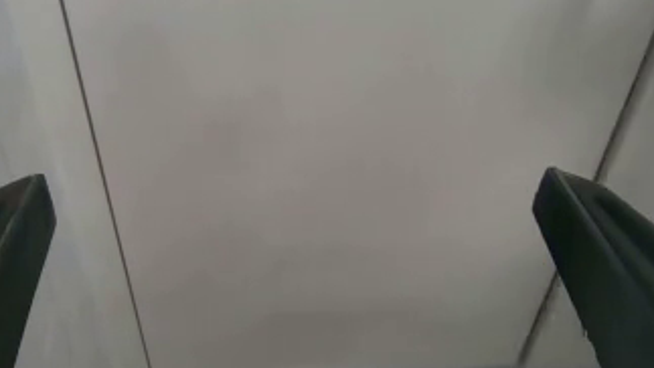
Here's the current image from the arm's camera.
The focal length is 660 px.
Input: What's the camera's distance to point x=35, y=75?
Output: Somewhere near 42.3 cm.
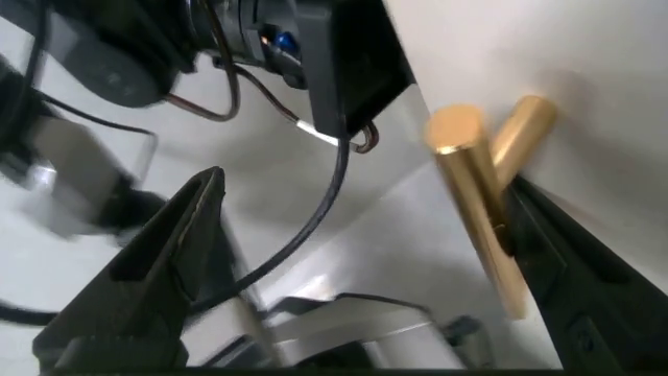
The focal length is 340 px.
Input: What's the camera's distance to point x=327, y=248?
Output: Somewhere near 96.0 cm.
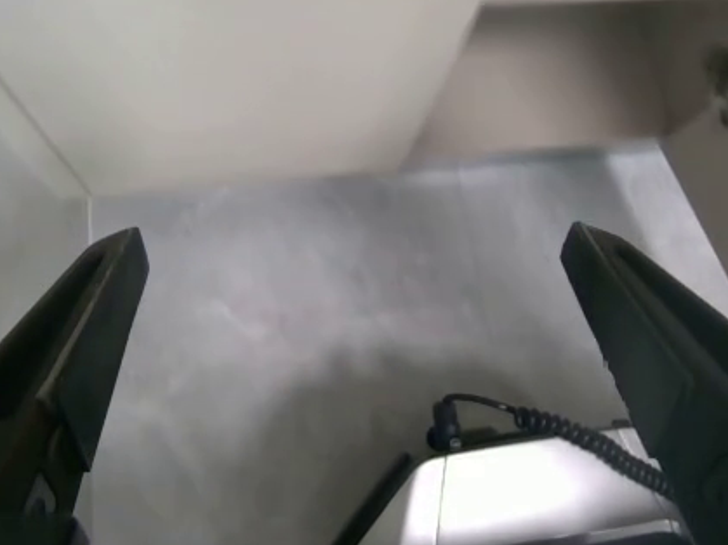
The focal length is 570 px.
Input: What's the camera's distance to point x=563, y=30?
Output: Somewhere near 79.8 cm.
